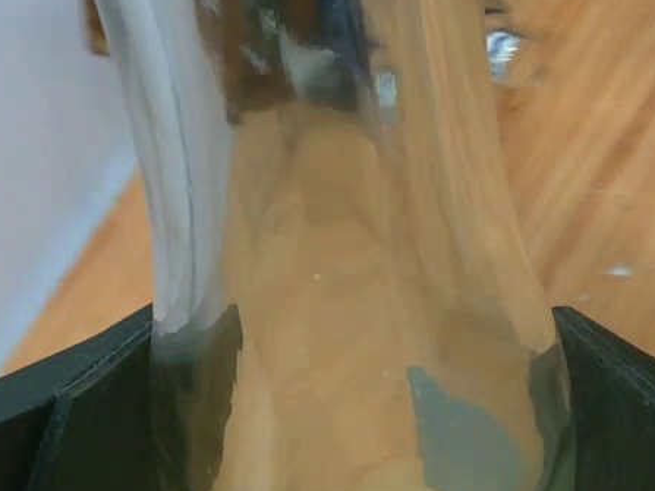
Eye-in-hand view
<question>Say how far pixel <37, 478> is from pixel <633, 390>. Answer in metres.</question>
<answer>around 0.084 metres</answer>
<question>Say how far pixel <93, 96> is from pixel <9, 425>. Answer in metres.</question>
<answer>around 0.627 metres</answer>
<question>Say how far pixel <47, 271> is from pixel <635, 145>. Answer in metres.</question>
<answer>around 0.584 metres</answer>
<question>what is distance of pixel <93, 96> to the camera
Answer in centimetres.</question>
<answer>around 64.8 centimetres</answer>
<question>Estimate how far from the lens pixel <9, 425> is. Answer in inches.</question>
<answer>around 3.0 inches</answer>
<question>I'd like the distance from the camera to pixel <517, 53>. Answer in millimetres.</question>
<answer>around 475 millimetres</answer>
